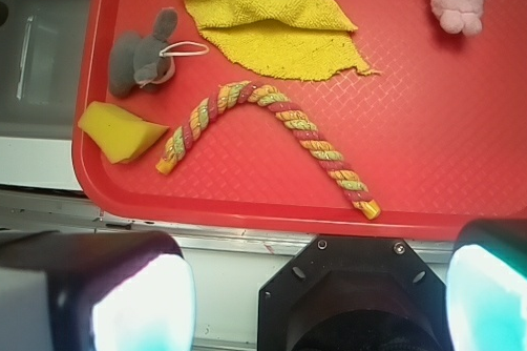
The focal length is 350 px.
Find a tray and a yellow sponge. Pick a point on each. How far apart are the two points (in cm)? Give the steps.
Tray: at (460, 165), depth ≈ 29.3 cm
Yellow sponge: at (120, 133), depth ≈ 27.7 cm
Offset in the image plane ≈ 28.4 cm
Depth offset = 29.3 - 27.7 = 1.6 cm
Distance = √(offset in the image plane² + depth offset²) = √(28.4² + 1.6²) = 28.4 cm
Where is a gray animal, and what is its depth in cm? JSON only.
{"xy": [141, 58], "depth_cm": 27.3}
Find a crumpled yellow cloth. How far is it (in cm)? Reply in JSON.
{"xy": [267, 17], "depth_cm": 28.8}
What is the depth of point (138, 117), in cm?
28.9
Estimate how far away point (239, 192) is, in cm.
29.5
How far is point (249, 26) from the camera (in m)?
0.303
